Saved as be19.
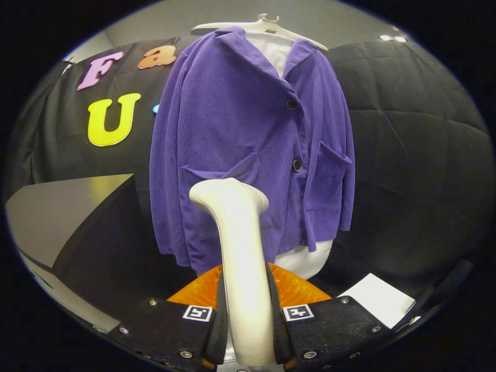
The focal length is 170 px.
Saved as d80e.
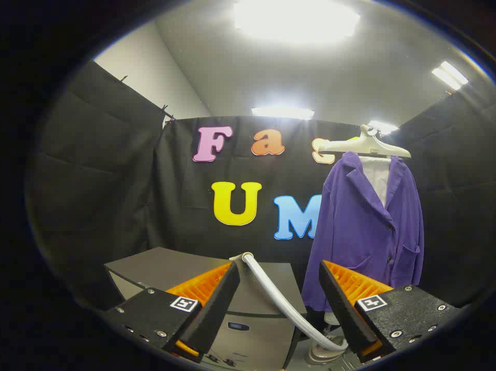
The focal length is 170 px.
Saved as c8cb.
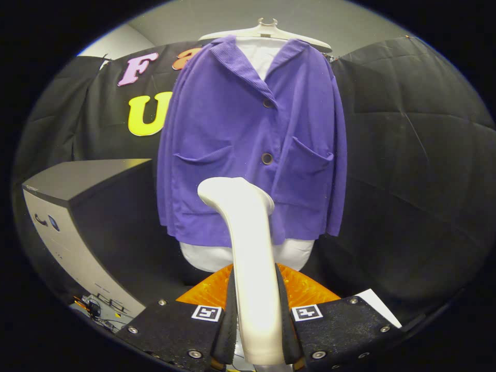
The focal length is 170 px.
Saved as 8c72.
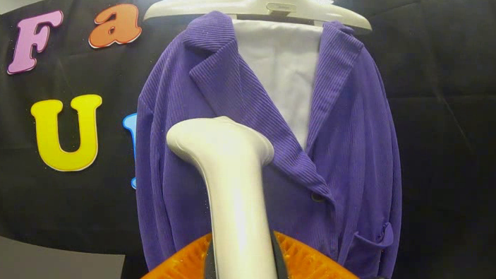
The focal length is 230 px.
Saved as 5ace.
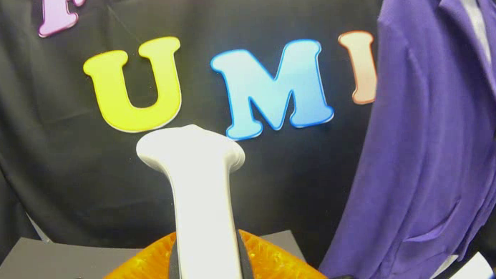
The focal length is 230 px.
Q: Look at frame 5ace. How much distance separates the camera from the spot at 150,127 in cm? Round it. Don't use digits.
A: Sixty-eight centimetres
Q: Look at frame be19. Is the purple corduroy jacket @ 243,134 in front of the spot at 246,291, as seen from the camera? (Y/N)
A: N
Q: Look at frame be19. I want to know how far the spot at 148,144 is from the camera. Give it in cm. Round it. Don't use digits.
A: Sixty-nine centimetres
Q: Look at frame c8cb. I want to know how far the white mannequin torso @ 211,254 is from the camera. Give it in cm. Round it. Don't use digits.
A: Thirty-seven centimetres
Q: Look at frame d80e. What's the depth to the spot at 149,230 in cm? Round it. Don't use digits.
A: Eighty-nine centimetres
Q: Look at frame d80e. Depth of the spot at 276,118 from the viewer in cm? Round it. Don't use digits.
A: One hundred twenty-one centimetres
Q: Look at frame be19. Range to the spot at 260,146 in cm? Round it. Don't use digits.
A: Twenty-eight centimetres
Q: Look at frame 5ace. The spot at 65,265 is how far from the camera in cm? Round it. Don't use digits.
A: Twenty-three centimetres
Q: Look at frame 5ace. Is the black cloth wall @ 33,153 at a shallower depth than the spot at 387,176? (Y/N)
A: N
